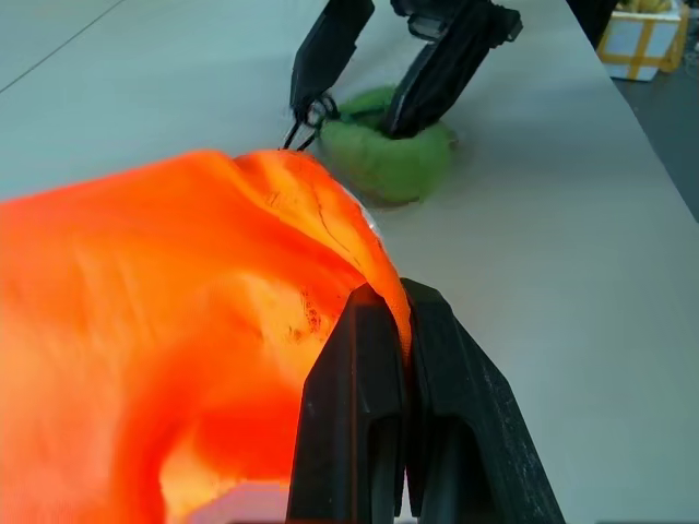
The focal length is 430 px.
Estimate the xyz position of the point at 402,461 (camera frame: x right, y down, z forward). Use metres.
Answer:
(0.008, 0.029, 0.064)

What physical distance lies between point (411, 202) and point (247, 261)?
0.314ft

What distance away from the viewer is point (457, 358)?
6.7 cm

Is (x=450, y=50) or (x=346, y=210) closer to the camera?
(x=346, y=210)

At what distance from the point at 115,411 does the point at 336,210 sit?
7.8 centimetres

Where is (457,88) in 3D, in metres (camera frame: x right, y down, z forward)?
(0.048, -0.078, 0.192)

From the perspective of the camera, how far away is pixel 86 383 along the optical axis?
0.378 feet

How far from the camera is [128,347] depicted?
11.6 cm

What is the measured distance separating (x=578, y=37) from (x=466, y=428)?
0.322 metres

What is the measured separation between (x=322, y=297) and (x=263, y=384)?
2.7 centimetres

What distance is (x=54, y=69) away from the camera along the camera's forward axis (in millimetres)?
313

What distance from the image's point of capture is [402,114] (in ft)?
0.606

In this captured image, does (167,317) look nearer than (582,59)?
Yes

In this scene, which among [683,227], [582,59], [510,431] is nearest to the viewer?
[510,431]

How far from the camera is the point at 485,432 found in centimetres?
5.8

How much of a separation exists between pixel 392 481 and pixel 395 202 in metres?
0.142

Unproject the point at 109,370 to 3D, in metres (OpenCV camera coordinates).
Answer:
(-0.064, 0.029, 0.115)

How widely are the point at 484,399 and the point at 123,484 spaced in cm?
9.5

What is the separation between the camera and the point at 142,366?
11.5cm

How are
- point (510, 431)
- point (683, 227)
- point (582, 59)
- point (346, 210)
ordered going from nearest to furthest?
point (510, 431) < point (346, 210) < point (683, 227) < point (582, 59)

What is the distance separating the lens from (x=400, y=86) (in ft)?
0.618

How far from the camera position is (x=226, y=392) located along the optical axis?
0.111 meters

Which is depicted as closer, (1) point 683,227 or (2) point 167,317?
(2) point 167,317
